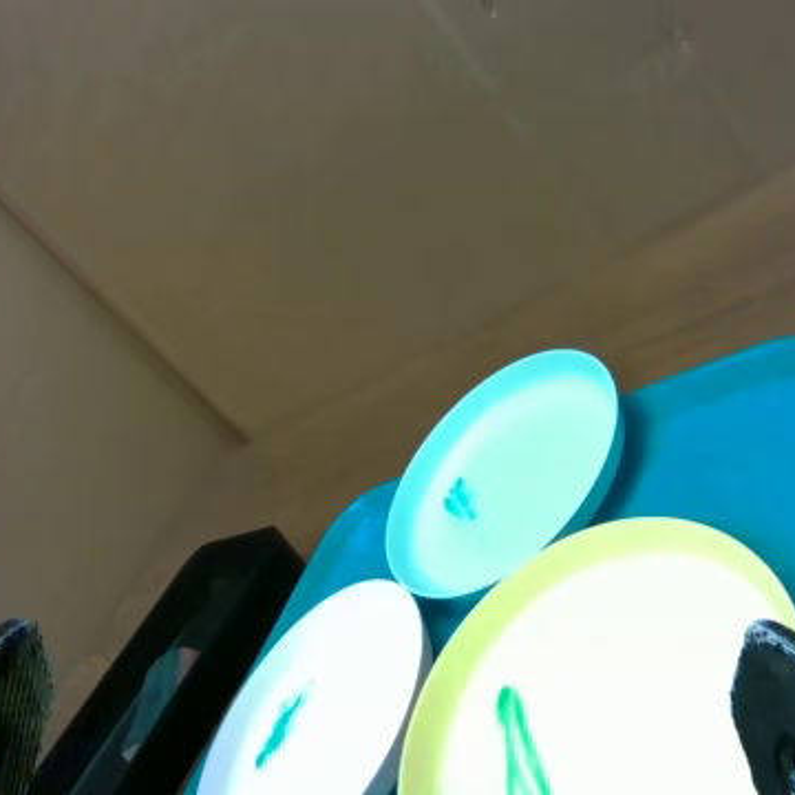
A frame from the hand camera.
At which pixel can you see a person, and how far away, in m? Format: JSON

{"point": null, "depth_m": null}

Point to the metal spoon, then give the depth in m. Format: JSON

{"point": null, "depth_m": null}

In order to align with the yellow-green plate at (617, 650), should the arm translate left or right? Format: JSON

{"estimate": "right"}

